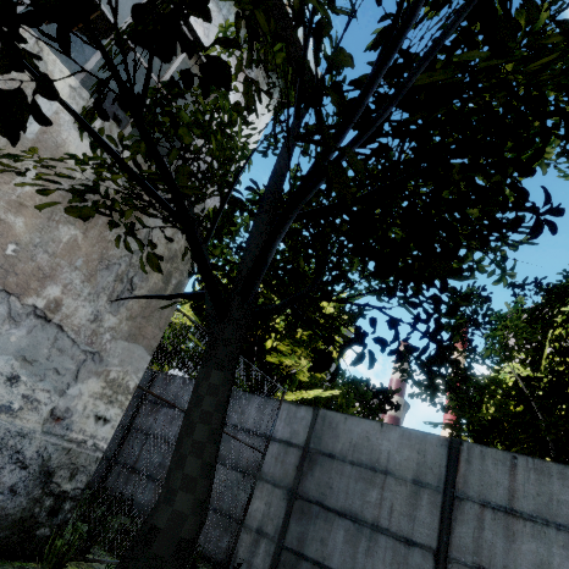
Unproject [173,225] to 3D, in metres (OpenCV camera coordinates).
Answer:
(-1.21, -0.64, 4.14)

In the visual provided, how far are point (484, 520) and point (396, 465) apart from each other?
156cm

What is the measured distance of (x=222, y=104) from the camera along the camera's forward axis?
15.7ft

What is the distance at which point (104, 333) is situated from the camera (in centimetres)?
535

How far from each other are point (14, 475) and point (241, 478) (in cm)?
561

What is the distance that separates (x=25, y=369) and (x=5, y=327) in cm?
56

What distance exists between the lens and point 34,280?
4.54 m

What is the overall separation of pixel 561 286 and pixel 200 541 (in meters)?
11.4

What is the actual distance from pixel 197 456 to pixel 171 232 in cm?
462

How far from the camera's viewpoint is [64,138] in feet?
15.8

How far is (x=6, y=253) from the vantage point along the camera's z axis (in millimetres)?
4270

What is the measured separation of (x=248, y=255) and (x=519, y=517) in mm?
6608

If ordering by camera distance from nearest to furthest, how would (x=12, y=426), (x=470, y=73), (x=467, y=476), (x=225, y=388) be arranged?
(x=225, y=388) → (x=470, y=73) → (x=12, y=426) → (x=467, y=476)

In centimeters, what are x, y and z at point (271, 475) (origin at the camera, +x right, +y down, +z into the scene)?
(-33, 428, 879)

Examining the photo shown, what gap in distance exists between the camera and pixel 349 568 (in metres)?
7.19

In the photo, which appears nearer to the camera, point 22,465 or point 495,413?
point 22,465

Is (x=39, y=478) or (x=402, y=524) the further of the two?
(x=402, y=524)

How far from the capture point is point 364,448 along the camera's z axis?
8.14 meters

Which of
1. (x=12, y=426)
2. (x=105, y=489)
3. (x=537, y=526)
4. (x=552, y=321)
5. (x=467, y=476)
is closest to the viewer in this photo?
(x=12, y=426)

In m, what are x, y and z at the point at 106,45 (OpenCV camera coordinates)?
(-1.83, -2.44, 3.84)

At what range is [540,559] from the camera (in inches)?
245

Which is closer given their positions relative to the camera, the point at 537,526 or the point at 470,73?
the point at 470,73

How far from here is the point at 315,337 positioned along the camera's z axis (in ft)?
38.2
